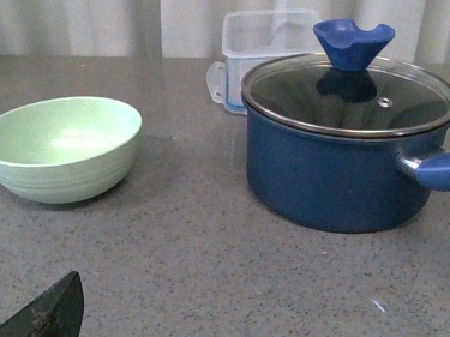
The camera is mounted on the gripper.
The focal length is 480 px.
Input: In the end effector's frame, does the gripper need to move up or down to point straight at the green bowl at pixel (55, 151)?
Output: Shift down.
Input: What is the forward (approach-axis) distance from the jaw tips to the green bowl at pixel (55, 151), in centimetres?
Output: 32.3 centimetres or so.
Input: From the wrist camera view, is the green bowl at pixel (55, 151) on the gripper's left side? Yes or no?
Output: yes
